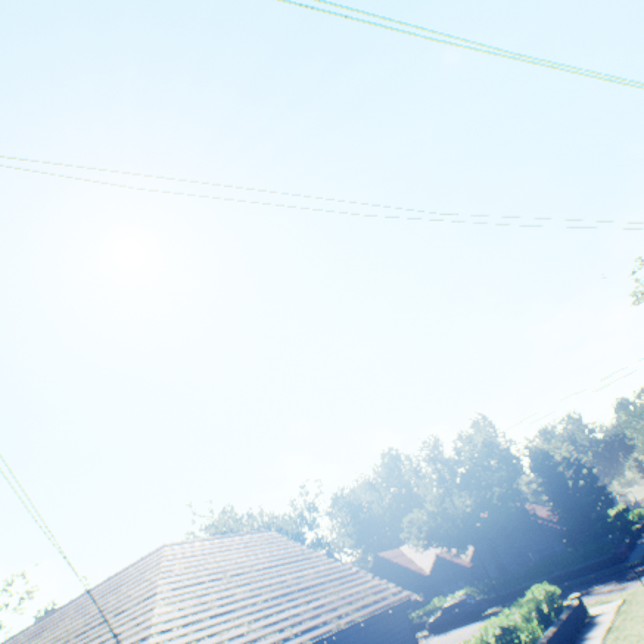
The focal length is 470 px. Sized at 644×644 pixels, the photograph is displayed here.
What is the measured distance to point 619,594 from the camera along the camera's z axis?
2245 centimetres

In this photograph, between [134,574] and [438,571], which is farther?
[438,571]

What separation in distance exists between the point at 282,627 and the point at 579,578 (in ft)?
101

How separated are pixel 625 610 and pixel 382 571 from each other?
3844 centimetres

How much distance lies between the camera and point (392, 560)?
2043 inches

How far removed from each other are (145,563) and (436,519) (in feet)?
106

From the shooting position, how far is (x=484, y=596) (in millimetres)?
37698

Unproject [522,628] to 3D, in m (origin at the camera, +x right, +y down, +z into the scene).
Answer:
(6.85, 10.65, 15.81)

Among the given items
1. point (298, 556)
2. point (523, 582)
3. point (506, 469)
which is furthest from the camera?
point (506, 469)

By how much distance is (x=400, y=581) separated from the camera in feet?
168

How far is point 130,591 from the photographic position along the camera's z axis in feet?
46.4

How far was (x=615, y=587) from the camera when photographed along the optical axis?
25453 mm

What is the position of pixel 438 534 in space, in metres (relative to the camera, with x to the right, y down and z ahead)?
(9.76, 18.26, 39.18)

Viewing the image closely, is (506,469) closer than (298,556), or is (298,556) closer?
(298,556)

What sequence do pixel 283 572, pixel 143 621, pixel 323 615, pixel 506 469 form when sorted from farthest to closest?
pixel 506 469
pixel 283 572
pixel 323 615
pixel 143 621

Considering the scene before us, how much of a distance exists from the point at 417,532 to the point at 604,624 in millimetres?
24910

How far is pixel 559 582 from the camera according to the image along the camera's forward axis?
34703mm

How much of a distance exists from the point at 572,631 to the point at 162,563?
15956 millimetres

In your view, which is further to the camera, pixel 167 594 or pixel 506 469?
pixel 506 469

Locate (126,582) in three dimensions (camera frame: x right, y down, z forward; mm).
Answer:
(-6740, 9039, 15302)

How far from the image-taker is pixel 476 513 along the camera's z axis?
128 feet

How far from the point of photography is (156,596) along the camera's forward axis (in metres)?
12.2

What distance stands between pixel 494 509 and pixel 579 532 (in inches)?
256
